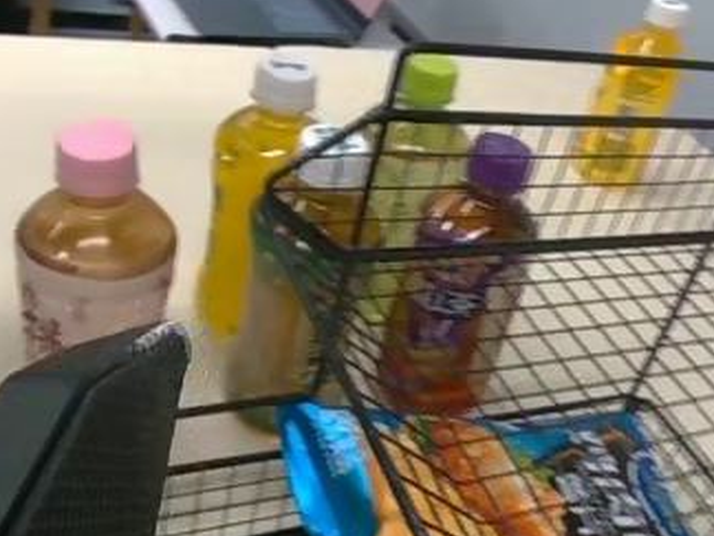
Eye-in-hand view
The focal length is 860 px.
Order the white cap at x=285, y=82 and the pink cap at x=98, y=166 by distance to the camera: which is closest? The pink cap is in front.
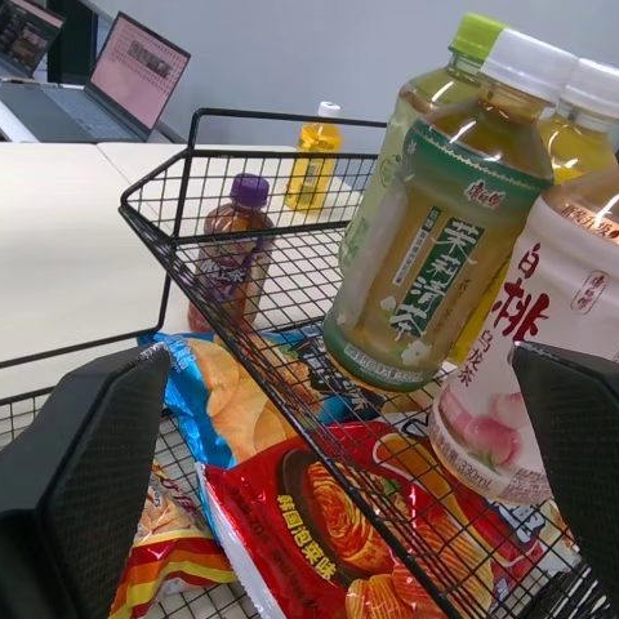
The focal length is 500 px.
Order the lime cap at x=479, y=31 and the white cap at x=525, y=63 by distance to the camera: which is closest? The white cap is in front.
